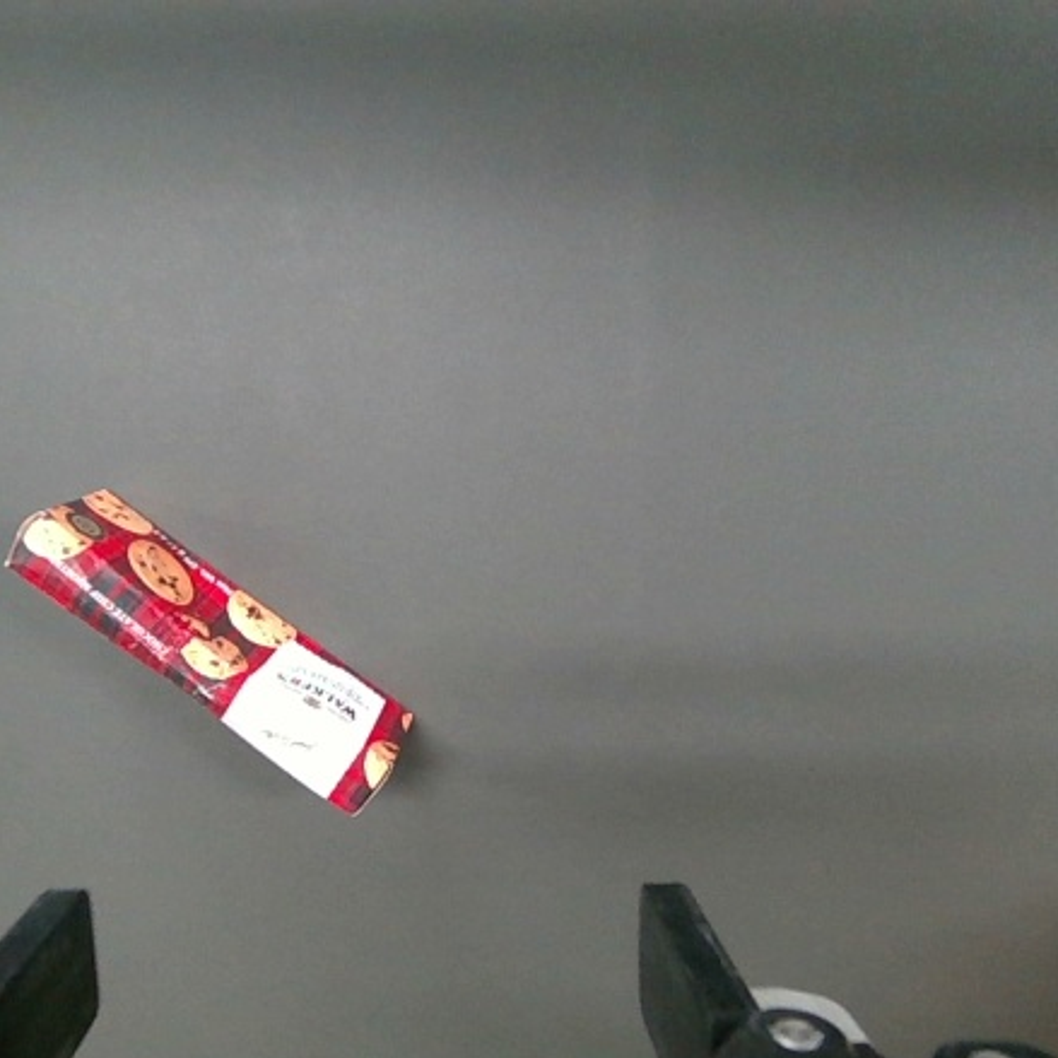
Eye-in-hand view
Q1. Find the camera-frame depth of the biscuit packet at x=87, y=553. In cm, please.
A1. 48.3 cm

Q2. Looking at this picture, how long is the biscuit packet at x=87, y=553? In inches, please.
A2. 9.1 in

